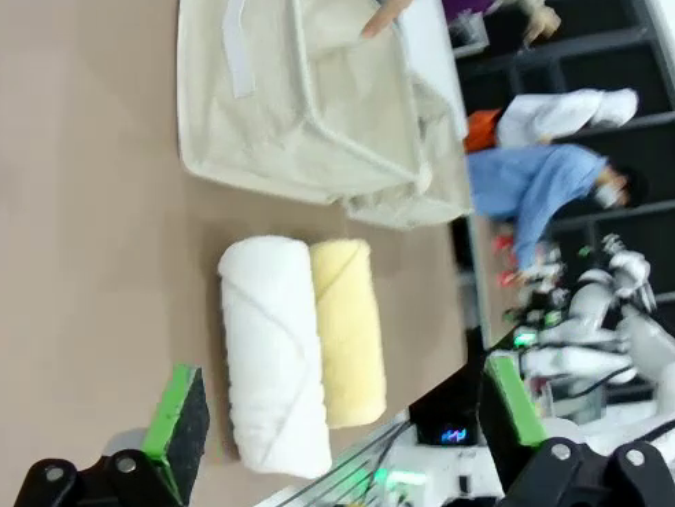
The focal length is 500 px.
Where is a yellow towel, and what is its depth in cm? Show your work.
Position in the image: (347, 319)
Edges: (340, 241), (358, 424)
Size in pixels = √((358 - 340)² + (424 - 241)²) = 184 px
Real size ≈ 20.5 cm
Depth = focal length × real size / size in pixels = 500 × 20.5 / 184 = 55.7 cm
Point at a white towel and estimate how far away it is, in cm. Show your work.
Position in the image: (269, 301)
Edges: (261, 236), (284, 473)
Size in pixels = √((284 - 261)² + (473 - 236)²) = 238 px
Real size ≈ 20.5 cm
Depth = focal length × real size / size in pixels = 500 × 20.5 / 238 = 43.1 cm
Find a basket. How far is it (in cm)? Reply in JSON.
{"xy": [299, 110], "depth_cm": 37.9}
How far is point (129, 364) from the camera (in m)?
0.34
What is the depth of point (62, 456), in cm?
27.3
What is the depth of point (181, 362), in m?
0.39
